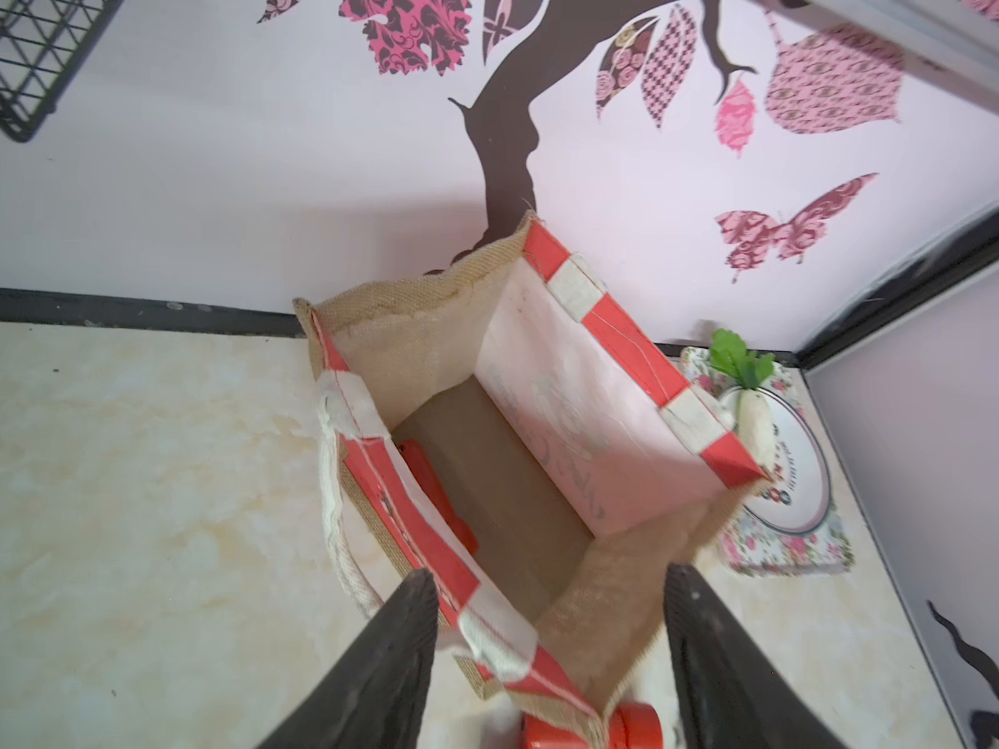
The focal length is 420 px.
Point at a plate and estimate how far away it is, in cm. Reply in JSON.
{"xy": [792, 505], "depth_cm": 57.6}
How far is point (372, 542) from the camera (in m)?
0.389
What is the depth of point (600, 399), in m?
0.354
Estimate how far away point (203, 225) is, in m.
0.377
